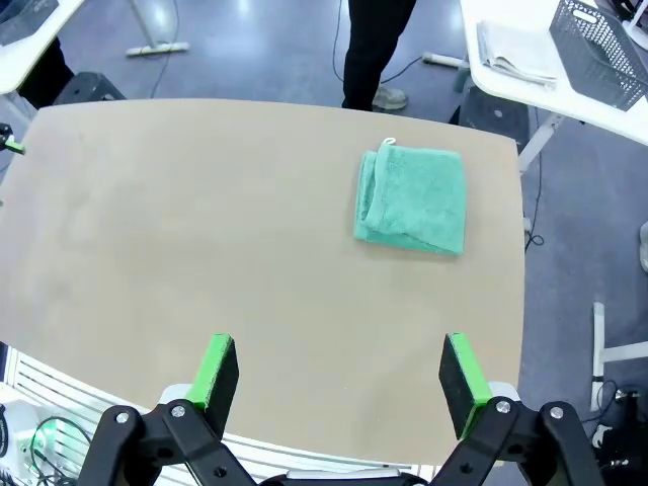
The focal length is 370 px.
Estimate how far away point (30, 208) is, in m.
0.635
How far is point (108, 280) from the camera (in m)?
0.575
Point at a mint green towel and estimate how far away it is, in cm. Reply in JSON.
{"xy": [410, 201], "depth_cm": 56.3}
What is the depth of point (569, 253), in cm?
148.3
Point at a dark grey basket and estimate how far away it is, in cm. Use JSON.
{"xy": [605, 71], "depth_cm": 58.8}
